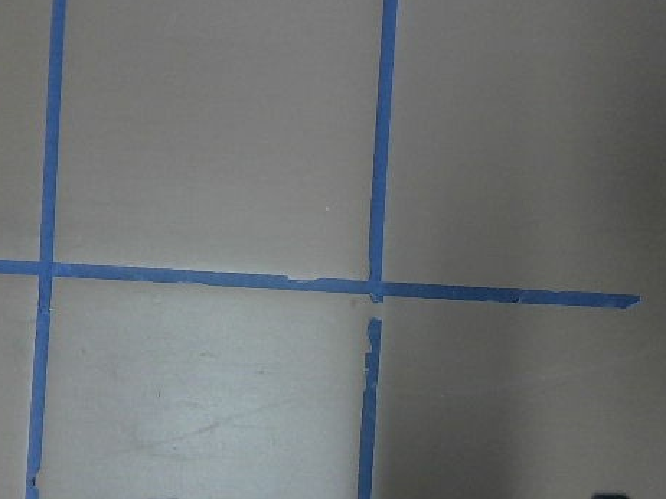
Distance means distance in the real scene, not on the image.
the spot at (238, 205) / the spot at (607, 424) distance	12 inches.
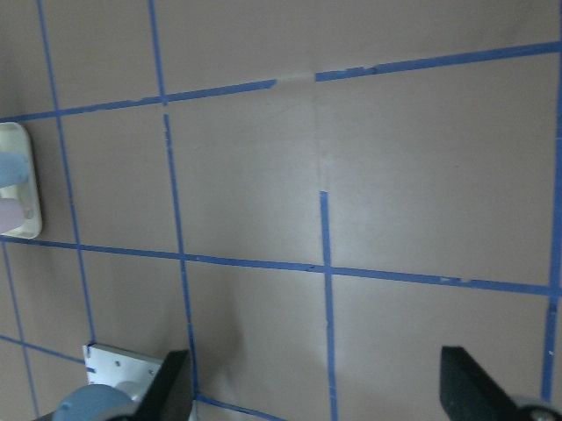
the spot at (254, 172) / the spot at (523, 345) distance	15 inches.
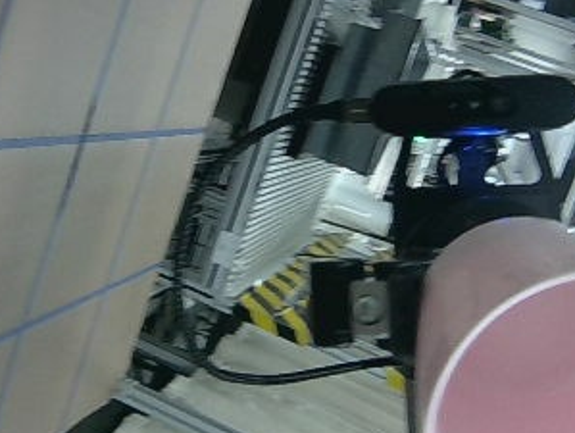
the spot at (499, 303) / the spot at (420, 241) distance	6 inches.
